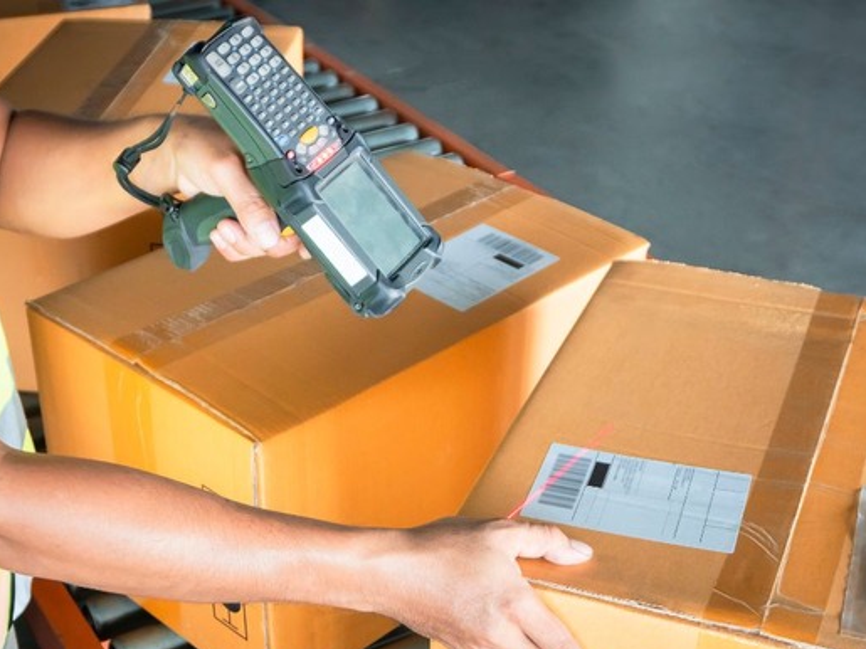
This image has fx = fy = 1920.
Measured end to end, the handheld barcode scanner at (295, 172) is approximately 0.21 meters.
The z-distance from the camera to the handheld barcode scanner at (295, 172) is 1.24 meters.
